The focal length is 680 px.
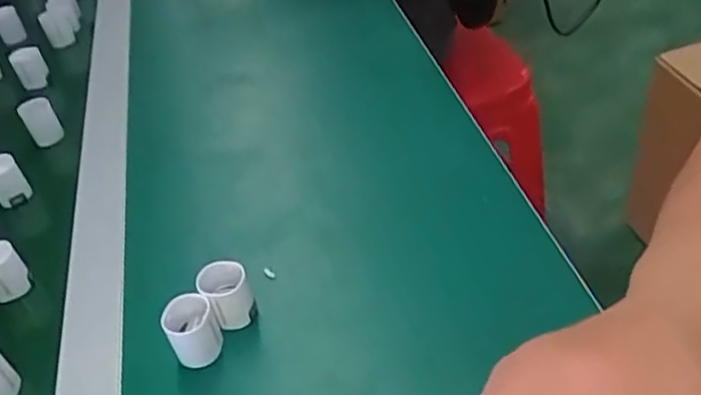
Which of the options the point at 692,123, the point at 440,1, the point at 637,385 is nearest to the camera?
the point at 637,385

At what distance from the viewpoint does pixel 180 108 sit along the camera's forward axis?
2.118ft

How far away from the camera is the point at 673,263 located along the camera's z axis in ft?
0.82

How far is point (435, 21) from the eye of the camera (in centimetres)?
106.9

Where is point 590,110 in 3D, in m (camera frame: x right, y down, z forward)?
(0.663, -0.239, 1.867)

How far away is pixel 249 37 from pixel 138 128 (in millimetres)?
330

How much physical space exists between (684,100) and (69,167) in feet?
3.47

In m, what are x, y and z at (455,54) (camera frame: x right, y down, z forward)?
(0.178, -0.242, 1.146)

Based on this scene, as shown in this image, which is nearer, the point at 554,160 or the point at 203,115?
the point at 203,115

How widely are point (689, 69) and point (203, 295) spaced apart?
1.13 meters

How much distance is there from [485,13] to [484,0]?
0.096 ft

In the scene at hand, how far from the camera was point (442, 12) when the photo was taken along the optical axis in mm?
1076

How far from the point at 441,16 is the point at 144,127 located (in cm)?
60.0

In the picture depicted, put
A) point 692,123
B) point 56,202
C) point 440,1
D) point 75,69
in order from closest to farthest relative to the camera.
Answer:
point 56,202 → point 75,69 → point 440,1 → point 692,123

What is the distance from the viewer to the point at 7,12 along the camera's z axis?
0.74m

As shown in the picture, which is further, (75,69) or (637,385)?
(75,69)

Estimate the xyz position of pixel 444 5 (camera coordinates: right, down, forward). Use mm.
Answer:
(149, -304, 1072)

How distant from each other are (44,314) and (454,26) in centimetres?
82.3

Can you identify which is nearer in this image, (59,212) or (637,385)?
(637,385)

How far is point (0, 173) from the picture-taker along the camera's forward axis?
1.832ft

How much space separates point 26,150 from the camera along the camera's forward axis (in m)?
0.65

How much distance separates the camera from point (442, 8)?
1071 millimetres

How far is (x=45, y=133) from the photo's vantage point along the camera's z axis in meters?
0.63
